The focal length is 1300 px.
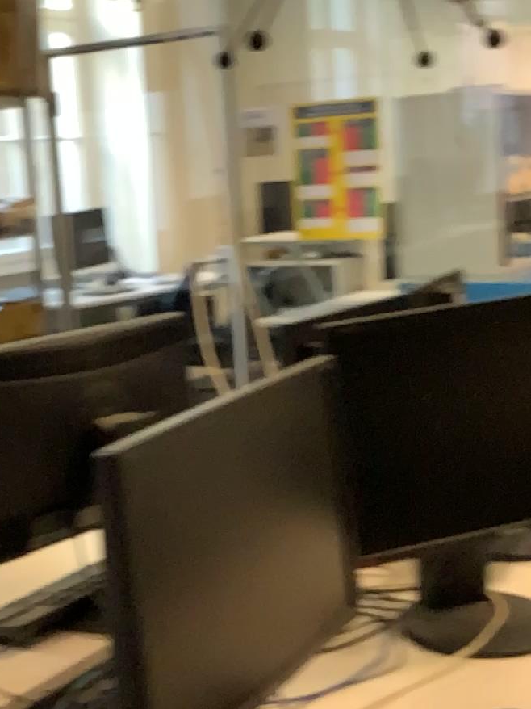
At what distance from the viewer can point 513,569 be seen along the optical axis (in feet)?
7.68

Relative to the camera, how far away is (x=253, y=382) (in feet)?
5.26

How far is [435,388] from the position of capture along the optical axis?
1.97 metres

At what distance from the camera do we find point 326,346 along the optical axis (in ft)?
6.13

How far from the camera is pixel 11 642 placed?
2.11 m

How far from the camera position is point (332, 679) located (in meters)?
1.90

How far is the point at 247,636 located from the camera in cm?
155

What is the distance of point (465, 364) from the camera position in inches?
78.4
